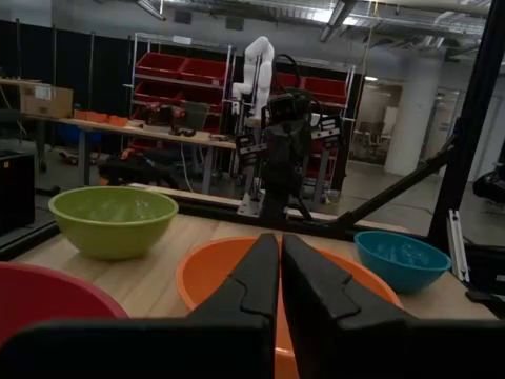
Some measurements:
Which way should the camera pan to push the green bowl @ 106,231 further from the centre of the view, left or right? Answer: Right
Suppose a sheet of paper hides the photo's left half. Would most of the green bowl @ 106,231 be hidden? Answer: Yes
